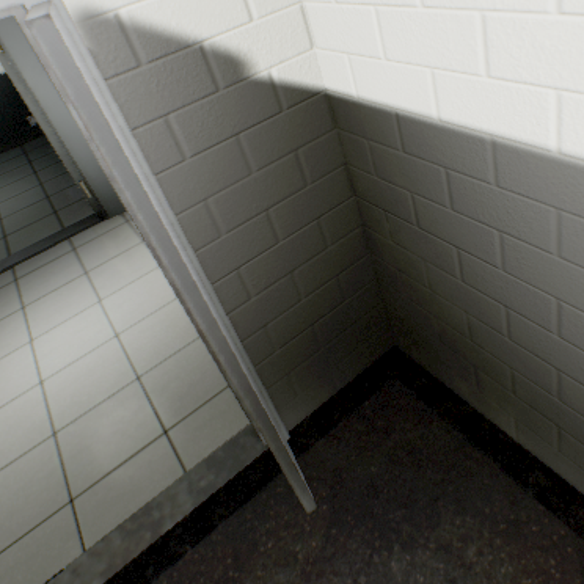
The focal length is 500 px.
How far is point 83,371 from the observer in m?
3.49

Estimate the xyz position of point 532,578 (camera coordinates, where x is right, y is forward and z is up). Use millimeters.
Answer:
(870, 1892, -1000)

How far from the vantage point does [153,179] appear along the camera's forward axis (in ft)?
5.45

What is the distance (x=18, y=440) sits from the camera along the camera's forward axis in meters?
3.23

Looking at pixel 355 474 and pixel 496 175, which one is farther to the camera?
pixel 355 474

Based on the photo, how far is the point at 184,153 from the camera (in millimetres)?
1702

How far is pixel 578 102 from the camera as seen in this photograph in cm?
99

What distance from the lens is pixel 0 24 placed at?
3.78 meters

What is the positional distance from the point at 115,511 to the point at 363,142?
2.08 m

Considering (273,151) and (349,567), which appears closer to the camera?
(273,151)

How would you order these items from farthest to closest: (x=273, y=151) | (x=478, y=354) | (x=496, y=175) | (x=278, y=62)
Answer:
(x=478, y=354) > (x=273, y=151) > (x=278, y=62) > (x=496, y=175)

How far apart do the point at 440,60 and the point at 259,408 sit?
1.29 m

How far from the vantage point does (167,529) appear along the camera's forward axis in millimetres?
2520

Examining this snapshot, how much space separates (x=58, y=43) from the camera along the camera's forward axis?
104cm

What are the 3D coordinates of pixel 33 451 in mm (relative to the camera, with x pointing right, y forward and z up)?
(-1387, 3127, -827)

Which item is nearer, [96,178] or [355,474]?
[355,474]

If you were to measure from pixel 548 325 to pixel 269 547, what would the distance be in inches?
58.5

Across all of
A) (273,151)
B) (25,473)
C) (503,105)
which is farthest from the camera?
(25,473)

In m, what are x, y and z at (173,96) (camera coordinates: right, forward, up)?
(-0.38, 1.59, 0.64)

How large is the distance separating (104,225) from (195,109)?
358 cm

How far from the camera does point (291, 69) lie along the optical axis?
174 centimetres

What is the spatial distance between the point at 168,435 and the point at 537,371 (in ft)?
6.34

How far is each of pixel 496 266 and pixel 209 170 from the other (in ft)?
3.42
